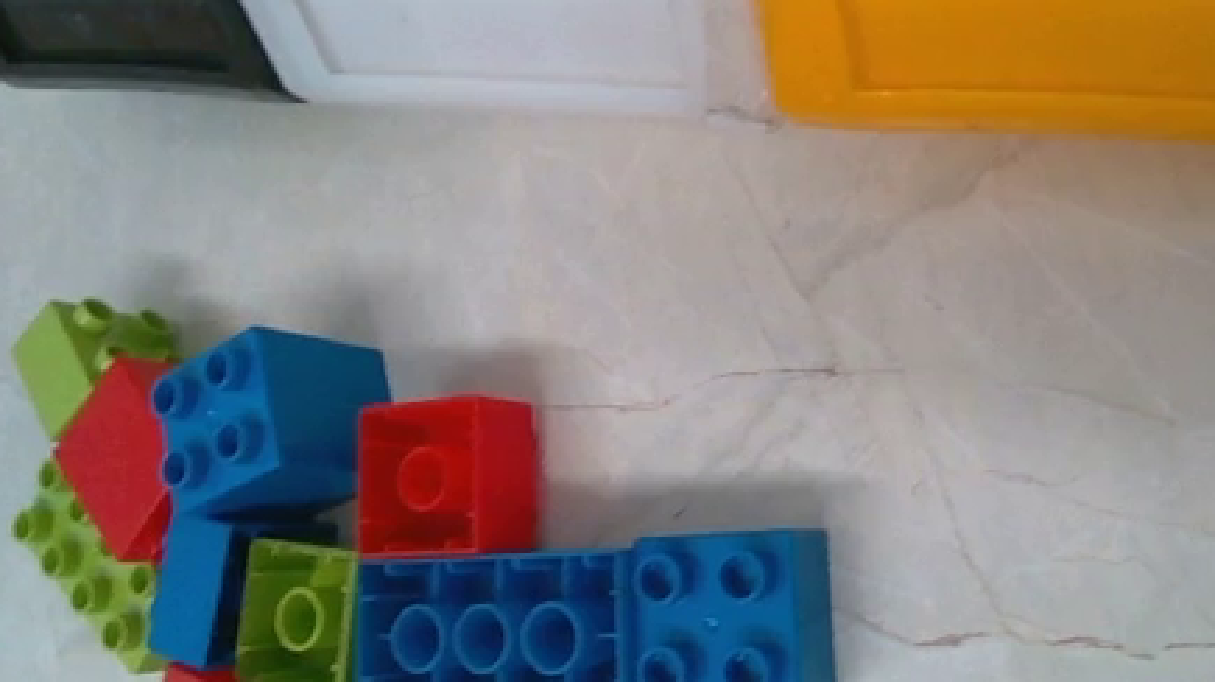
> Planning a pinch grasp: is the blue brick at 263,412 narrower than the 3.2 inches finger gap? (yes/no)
Yes
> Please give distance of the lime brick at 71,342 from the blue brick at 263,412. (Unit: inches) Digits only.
3
